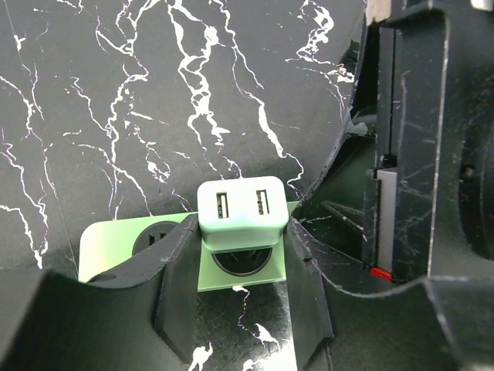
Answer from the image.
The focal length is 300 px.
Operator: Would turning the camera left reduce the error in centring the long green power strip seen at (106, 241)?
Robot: yes
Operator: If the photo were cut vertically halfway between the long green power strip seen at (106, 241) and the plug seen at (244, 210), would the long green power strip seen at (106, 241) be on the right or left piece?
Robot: left
